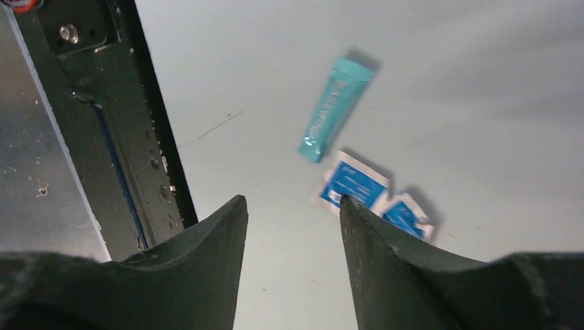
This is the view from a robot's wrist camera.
**Question:** For alignment with the packet at (351, 179), what lateral step should the arm take?
**Answer:** Right: 43 millimetres

**Question:** Is the packet at (351, 179) beyond where the jaws end up after a 30 millimetres advance along their pointing direction? Yes or no?
**Answer:** Yes

